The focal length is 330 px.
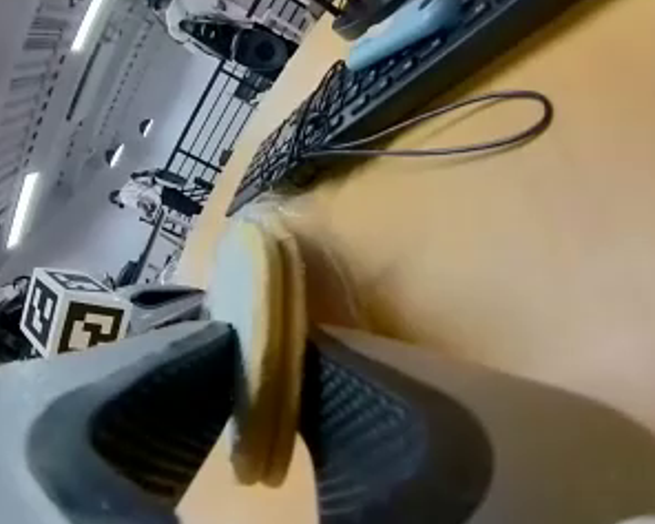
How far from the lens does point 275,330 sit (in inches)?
4.00

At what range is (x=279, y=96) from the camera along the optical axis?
0.585 m

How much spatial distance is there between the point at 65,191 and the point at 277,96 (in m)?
5.195

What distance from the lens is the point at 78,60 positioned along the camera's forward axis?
3.087 m

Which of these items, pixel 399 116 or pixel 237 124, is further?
pixel 237 124

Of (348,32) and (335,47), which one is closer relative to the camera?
(348,32)

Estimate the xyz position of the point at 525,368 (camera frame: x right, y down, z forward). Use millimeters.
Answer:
(64, 37, 108)

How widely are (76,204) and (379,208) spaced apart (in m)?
5.452

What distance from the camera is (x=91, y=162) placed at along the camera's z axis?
4.052 meters

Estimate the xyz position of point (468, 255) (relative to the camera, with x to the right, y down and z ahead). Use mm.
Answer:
(59, -1, 141)

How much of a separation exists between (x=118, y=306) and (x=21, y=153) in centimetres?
523.0

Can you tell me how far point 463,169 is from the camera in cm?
15.5

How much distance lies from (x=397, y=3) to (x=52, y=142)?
518.9 cm

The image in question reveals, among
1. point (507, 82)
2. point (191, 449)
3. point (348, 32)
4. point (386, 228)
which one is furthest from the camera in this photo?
point (348, 32)

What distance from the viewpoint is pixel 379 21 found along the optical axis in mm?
284

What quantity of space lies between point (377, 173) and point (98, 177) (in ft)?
17.620

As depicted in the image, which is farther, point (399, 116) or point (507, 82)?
point (399, 116)

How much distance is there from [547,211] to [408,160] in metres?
0.094

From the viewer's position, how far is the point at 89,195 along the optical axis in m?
4.168

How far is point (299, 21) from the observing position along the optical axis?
12.613 ft

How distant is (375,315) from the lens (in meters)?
0.174

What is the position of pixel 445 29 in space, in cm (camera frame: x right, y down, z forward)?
(6.7, -11.4, 14.4)

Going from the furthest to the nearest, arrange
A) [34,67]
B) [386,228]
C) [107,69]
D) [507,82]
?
[107,69], [34,67], [386,228], [507,82]
